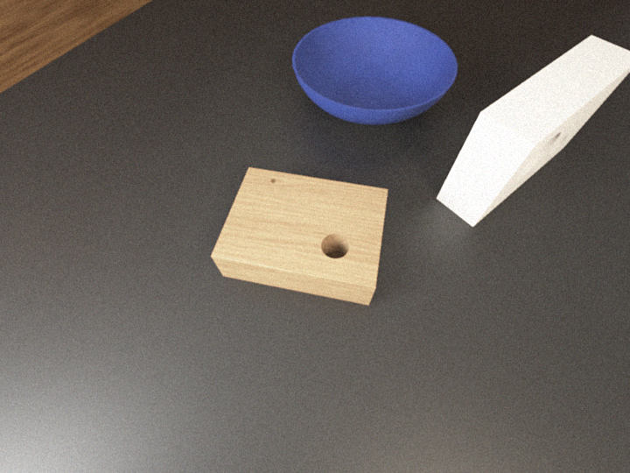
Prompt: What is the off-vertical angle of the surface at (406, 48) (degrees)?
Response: Roughly 39°

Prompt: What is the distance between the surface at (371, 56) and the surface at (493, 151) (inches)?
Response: Roughly 10.7 in

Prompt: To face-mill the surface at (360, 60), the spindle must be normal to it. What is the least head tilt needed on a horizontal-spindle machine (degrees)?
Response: Roughly 56°

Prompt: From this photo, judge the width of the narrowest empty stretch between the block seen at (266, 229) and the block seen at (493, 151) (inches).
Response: Roughly 2.5 in

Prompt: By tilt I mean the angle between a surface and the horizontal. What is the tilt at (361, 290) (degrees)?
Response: Roughly 90°

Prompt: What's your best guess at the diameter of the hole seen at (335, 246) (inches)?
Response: Roughly 0.9 in

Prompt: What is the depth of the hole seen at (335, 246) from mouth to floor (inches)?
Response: Roughly 1.3 in

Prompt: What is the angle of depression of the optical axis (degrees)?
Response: Roughly 59°

